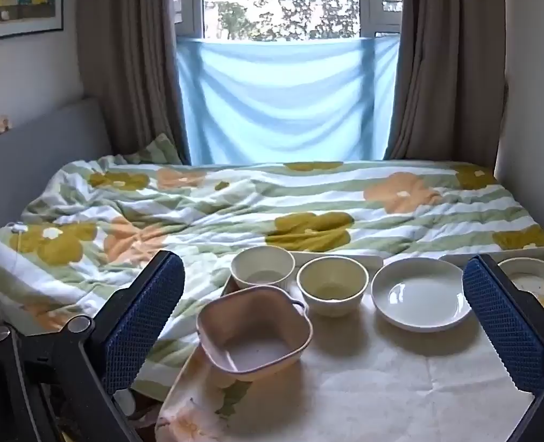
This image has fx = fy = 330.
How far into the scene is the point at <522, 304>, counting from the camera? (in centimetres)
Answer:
I'd say 7.6 cm.
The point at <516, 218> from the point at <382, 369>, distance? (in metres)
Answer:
Close to 0.933 m.
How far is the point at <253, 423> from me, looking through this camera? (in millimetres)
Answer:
That's 370 mm.
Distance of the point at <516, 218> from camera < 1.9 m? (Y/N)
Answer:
Y.
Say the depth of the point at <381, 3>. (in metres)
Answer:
About 1.392 m.
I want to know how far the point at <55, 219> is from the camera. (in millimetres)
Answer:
About 1030 mm.
